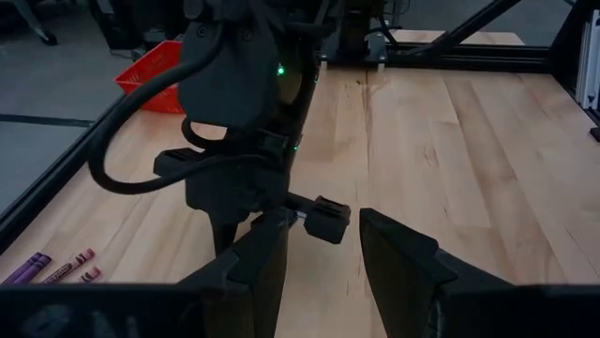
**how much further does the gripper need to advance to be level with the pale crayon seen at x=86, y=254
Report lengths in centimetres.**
The pale crayon seen at x=86, y=254: 16.8 cm.

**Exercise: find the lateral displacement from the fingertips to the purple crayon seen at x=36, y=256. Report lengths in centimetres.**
Looks like 28.5 cm to the left.

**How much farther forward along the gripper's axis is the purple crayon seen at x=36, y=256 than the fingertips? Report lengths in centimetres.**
16.3 cm from the fingertips.

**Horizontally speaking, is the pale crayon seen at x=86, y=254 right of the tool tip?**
No

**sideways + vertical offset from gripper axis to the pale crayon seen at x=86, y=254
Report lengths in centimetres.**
Shift 23.6 cm to the left and 13.3 cm down.

